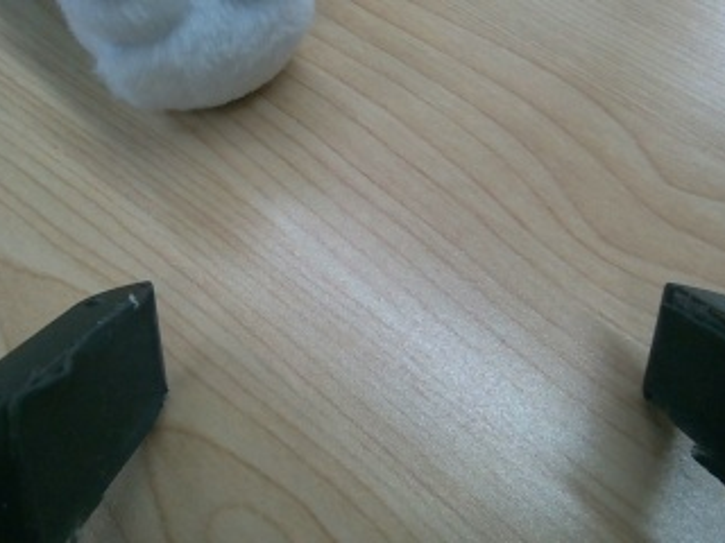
Taking depth into account, what's the distance between point x=553, y=421 and point x=229, y=487? (Unit: m) Reply in plain English.
=> Best guess: 0.063 meters.
Taking depth into account, what's the distance between point x=678, y=453 and point x=451, y=512? (Unit: m) Reply in plain English.
=> Best guess: 0.045 meters.
Taking depth into account, what's the distance between point x=406, y=150 and point x=649, y=154? (Unit: m) Reply in plain English.
=> Best guess: 0.061 meters.
how far away is point x=229, y=487 from the camera in this shot
(Unit: m) Reply in plain English.
=> It's roughly 0.090 meters from the lens.
What's the camera depth reading for point x=451, y=512? (Unit: m) Reply in plain English.
=> I'd say 0.088 meters.
Could you figure out which of point x=553, y=421 and point x=649, y=154 is farther away? Reply in plain English.
=> The more distant is point x=649, y=154.
